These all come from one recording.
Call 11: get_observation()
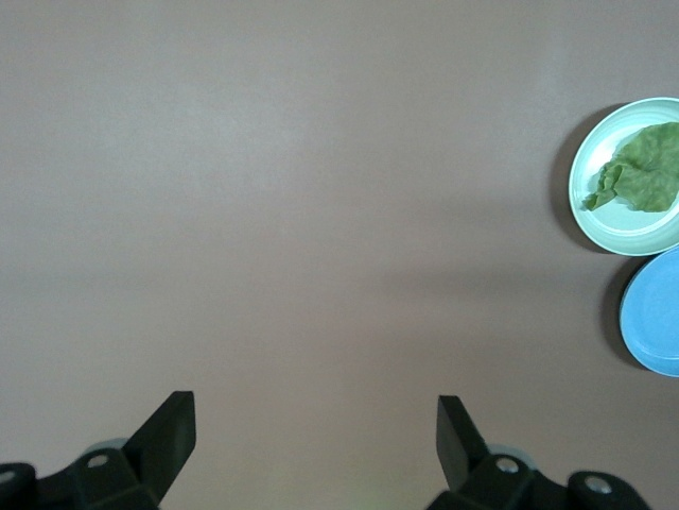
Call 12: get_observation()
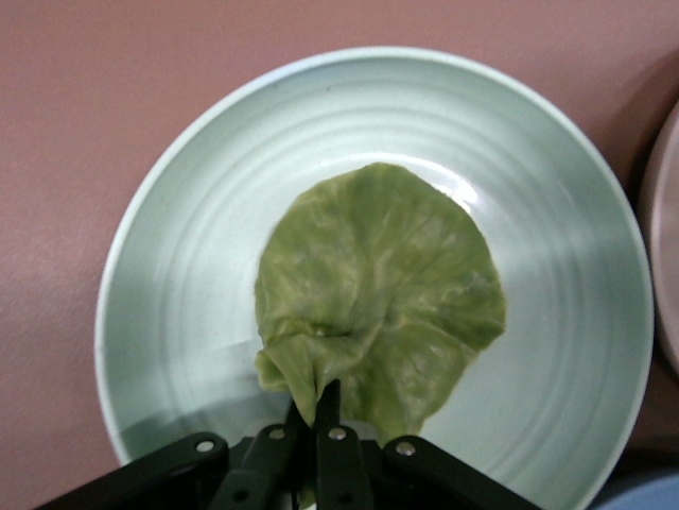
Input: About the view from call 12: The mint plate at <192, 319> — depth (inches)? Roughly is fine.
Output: 6
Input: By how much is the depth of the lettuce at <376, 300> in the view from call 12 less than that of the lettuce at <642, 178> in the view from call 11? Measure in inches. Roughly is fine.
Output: 15
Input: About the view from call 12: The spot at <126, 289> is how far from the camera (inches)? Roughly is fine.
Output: 5
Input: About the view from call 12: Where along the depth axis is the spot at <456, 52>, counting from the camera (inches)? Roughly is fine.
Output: 7
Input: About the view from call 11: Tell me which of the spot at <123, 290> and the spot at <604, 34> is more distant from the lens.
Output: spot at <123, 290>
